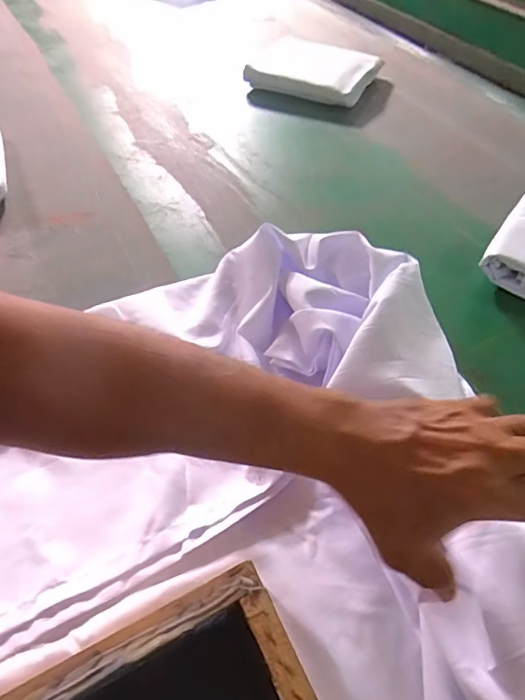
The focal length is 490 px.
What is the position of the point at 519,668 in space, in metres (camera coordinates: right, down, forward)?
(0.161, 0.199, 0.308)

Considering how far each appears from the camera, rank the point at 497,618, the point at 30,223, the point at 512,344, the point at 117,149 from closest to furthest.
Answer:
the point at 497,618
the point at 512,344
the point at 30,223
the point at 117,149

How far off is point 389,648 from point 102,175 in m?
0.765

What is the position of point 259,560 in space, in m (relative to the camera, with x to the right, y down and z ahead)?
(-0.002, 0.180, 0.420)

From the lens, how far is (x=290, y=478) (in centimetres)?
45.3

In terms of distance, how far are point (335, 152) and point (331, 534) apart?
62.8 centimetres

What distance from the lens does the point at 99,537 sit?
0.435 meters

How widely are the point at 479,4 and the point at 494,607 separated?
2.243 meters

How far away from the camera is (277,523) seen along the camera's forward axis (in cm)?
43.8

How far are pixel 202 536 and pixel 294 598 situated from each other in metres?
0.093

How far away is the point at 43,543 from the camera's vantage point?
1.423ft

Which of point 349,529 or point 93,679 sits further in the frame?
point 349,529

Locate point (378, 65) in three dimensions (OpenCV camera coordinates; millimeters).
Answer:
(237, -583, 1011)

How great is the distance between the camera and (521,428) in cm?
30.8

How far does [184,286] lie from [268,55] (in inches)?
28.72

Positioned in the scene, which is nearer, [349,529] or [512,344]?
[349,529]

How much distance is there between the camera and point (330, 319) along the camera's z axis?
0.497 meters

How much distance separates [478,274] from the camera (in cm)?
64.9

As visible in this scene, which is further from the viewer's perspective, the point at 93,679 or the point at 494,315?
the point at 494,315

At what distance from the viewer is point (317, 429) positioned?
288 mm

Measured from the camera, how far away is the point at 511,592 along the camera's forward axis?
331mm

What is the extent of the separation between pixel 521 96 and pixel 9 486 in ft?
3.794

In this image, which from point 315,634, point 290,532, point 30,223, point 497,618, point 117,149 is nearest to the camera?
point 497,618
